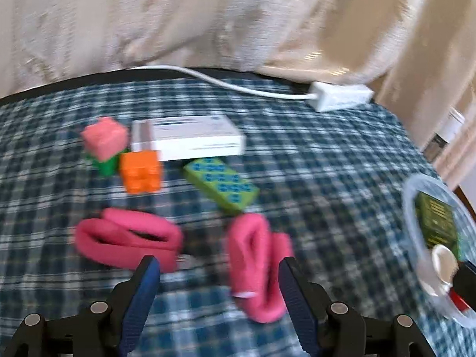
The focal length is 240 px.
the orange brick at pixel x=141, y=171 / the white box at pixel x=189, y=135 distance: 2.2 inches
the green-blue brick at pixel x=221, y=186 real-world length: 2.6 inches
